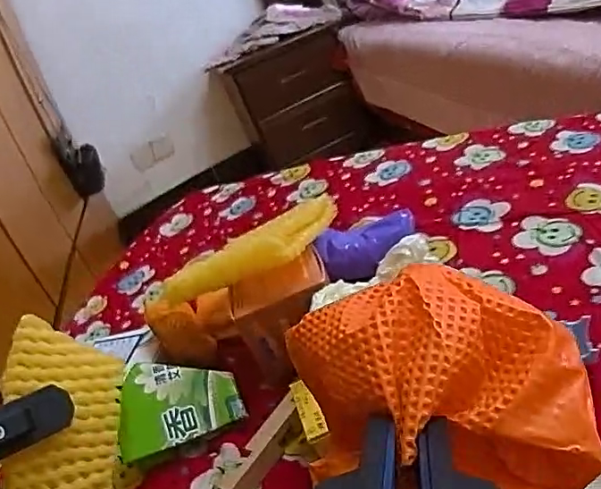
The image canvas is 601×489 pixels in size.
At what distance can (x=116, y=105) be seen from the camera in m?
2.091

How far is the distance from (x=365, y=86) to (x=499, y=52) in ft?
2.653

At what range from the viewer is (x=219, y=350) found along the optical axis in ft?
1.003

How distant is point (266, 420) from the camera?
25.5 centimetres

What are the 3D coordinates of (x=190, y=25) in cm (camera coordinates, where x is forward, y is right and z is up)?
(207.5, -46.8, 87.1)

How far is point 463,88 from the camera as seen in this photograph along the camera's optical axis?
1.280m

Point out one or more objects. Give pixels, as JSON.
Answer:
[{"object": "crumpled orange foam mesh", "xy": [451, 366]}]

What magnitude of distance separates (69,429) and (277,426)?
0.304 feet

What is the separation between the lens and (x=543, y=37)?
102.4cm

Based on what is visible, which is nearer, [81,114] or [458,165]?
[458,165]

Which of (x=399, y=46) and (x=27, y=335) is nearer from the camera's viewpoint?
(x=27, y=335)

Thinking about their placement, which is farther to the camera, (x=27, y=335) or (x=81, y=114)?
(x=81, y=114)

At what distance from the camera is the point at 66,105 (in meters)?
2.027

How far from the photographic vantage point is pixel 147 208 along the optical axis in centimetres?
226.9

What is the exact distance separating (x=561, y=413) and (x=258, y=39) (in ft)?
6.538

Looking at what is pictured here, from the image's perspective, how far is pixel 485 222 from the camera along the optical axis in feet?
1.048

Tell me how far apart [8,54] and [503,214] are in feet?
5.736

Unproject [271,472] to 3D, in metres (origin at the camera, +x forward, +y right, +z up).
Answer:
(0.225, -0.015, -0.097)
